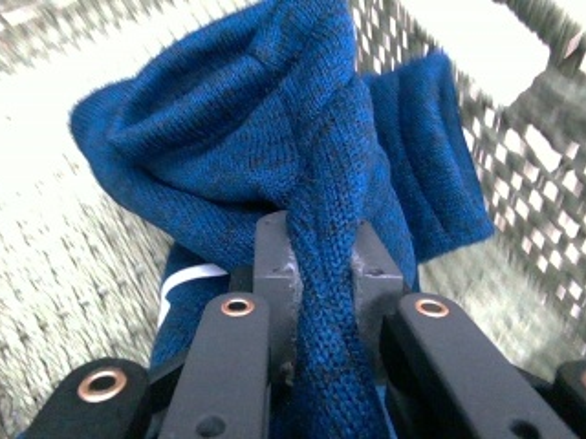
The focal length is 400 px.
Estimate how far the point at (x=416, y=74) lies from the blue garment seen at (x=253, y=138) in the physical scene. (in mm) Roughly is fine. Digits only.
Answer: 77
